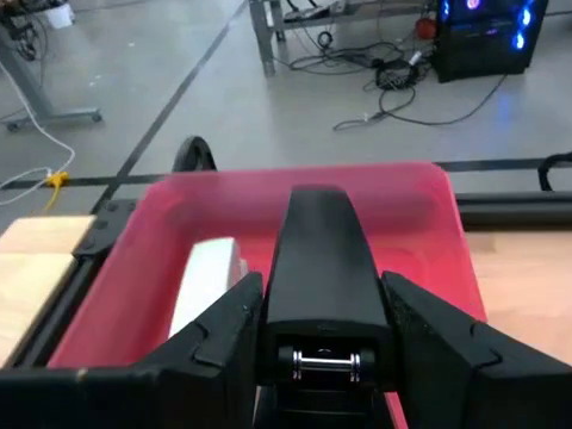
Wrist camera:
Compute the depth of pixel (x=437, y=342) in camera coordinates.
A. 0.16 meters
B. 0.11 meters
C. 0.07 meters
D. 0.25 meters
C
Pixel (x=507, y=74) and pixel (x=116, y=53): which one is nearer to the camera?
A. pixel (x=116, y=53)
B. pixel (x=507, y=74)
B
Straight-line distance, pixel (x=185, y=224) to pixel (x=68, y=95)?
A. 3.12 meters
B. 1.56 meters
A
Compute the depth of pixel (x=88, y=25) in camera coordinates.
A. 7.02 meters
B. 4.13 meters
B
